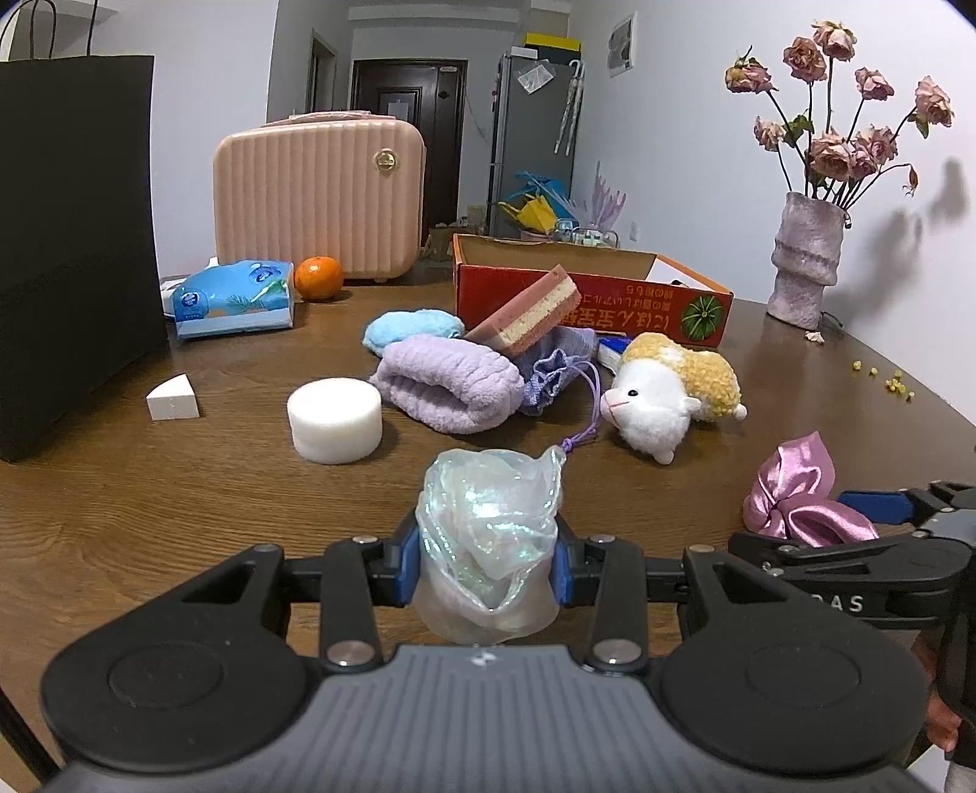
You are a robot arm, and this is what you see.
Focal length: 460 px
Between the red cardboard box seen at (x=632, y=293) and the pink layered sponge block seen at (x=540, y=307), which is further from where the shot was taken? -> The red cardboard box.
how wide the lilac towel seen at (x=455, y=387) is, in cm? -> 6.3 cm.
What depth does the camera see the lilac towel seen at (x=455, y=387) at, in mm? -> 278 mm.
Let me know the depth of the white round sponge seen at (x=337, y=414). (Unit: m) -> 0.257 m.
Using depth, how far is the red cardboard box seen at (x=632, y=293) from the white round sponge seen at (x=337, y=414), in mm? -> 347 mm.
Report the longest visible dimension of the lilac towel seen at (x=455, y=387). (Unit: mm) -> 97 mm.
